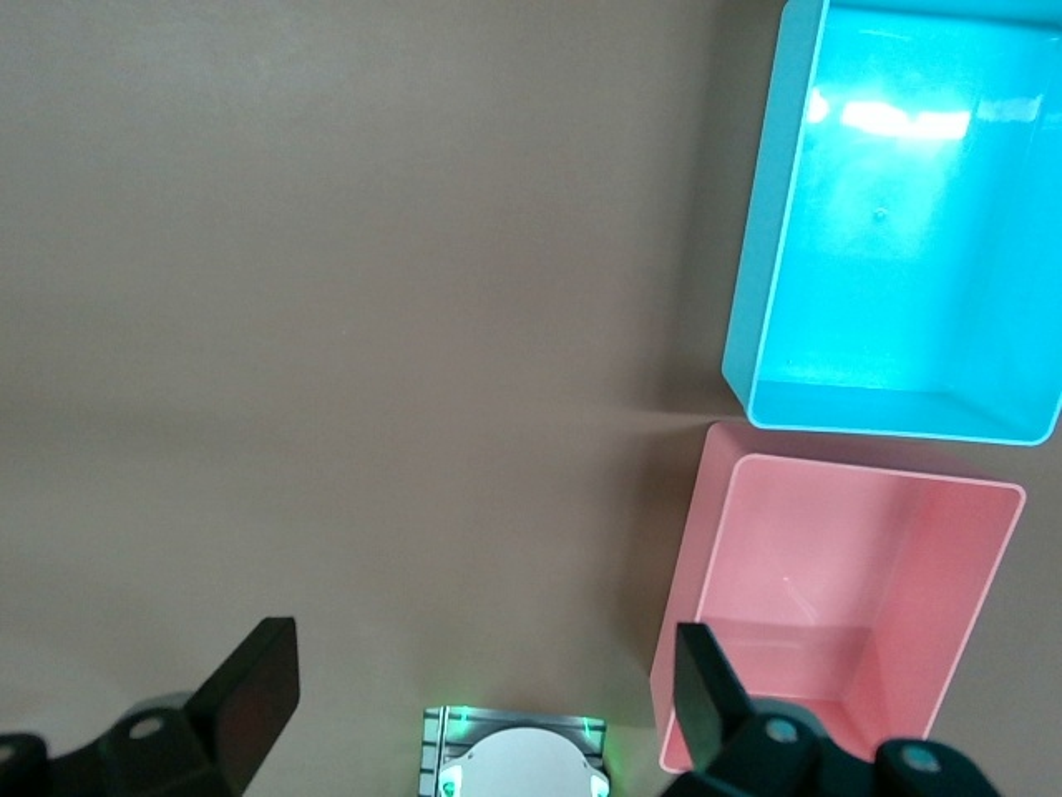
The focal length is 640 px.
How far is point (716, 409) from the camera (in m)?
0.557
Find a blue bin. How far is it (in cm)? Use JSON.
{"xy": [898, 298], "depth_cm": 53.6}
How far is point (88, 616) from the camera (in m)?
0.599
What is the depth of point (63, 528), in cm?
56.9
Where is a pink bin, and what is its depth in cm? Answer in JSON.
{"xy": [838, 557], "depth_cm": 60.5}
